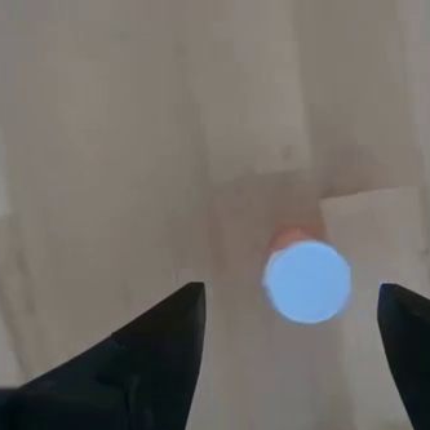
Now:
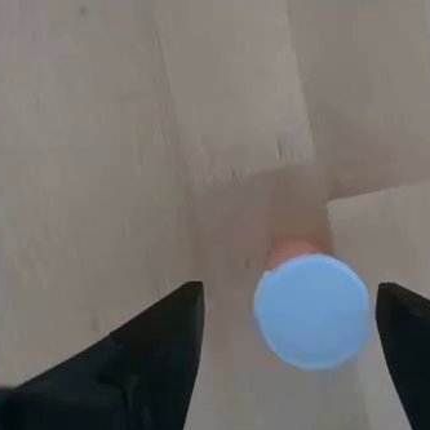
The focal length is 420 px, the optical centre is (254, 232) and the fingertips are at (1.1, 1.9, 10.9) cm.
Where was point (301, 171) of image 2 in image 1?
[299, 174]
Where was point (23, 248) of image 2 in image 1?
[67, 229]
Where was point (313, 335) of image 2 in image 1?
[309, 300]
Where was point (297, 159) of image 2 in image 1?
[296, 163]
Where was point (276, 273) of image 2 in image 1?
[281, 256]
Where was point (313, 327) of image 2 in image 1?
[309, 295]
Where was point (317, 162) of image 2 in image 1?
[312, 166]
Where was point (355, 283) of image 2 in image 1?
[342, 265]
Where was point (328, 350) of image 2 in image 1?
[320, 311]
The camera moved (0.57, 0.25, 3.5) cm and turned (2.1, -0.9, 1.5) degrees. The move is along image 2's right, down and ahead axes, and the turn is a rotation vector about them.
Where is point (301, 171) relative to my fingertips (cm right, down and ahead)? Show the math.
In image 1: (299, 174)
Lens distortion: small
Without the rotation = (299, 174) rotated by (-2.1, 0.9, -1.5) degrees = (304, 188)
Shift in y = 188 - 171 = 17 px
Pixels from centre = 188 - 232 = -44 px
Depth = (focal length × move down - pixels from centre × move ahead) / shift = (420 × 0.25 - (-44) × 3.5) / 17 = (105 - (-154)) / 17 = 259 / 17 = 15.2 cm
Right of the camera = (x - centre x) × depth / focal length = (301 - 254) × 15.2 / 420 = 1.7 cm
Down from the camera = (y - centre y) × depth / focal length = (171 - 232) × 15.2 / 420 = -2.2 cm
Offset = (right, down, depth) - fingertips = (1.7, -2.2, 15.2) - (1.1, 1.9, 10.9) = (0.6, -4.1, 4.3) cm
Between the fingers? no
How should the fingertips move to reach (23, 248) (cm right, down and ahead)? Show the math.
In image 1: (67, 229)
Lens distortion: small
Without the rotation = (67, 229) rotated by (-2.1, 0.9, -1.5) degrees = (75, 249)
Shift in x = 75 - 23 = 52 px
Pixels from centre = 75 - 254 = -179 px
Depth = (focal length × move right - pixels from centre × move ahead) / shift = (420 × 0.57 - (-179) × 3.5) / 52 = (239.4 - (-626.5)) / 52 = 865.9 / 52 = 16.7 cm
Right of the camera = (x - centre x) × depth / focal length = (23 - 254) × 16.7 / 420 = -9.2 cm
Down from the camera = (y - centre y) × depth / focal length = (248 - 232) × 16.7 / 420 = 0.6 cm
Offset = (right, down, depth) - fingertips = (-9.2, 0.6, 16.7) - (1.1, 1.9, 10.9) = (-10.3, -1.3, 5.8) cm
Between the fingers? no
